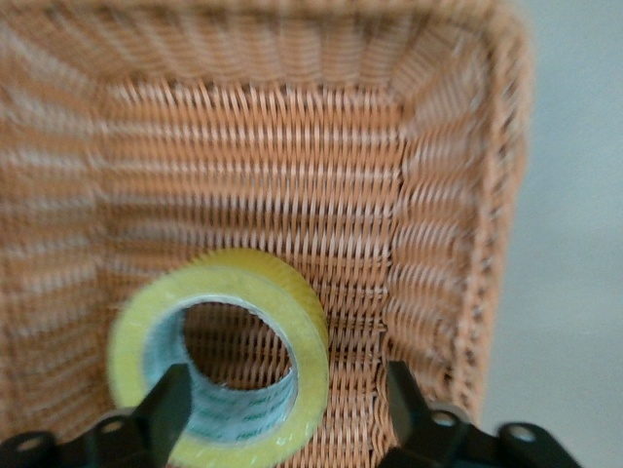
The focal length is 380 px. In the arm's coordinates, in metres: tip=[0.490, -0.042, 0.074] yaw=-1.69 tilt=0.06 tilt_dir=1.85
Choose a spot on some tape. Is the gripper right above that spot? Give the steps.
Tape: pixel (223, 361)
Going straight down, the gripper lands at: (291, 361)
Error right in the picture ~ -0.050 m
Error up in the picture ~ -0.029 m
Picture right, in the arm's axes = (cos(yaw), sin(yaw)) = (cos(-1.69), sin(-1.69)) = (-0.119, -0.993)
Picture up, in the arm's axes = (-sin(yaw), cos(yaw)) = (0.993, -0.119)
Move = error right * picture right + error up * picture up = -0.050 * (-0.119, -0.993) + (-0.029) * (0.993, -0.119) = (-0.023, 0.053) m
New position = tip + move = (0.490, -0.042) + (-0.023, 0.053) = (0.467, 0.011) m
Distance to move = sqrt((-0.023)**2 + 0.053**2) = 0.058 m
Lined up (within 0.02 m)? 0.058 >= 0.02, so no
